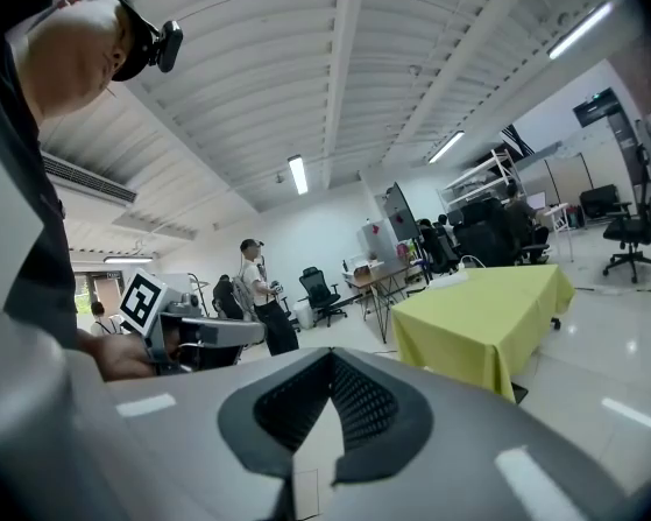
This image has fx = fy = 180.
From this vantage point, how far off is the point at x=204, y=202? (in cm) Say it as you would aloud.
Two hundred seventy centimetres.

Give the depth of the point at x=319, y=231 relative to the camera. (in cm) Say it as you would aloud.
Three hundred eighty-nine centimetres.

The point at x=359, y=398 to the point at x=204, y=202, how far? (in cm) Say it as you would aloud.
Three hundred fifty-six centimetres.

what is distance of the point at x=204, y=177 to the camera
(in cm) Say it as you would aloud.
Two hundred twenty-one centimetres.

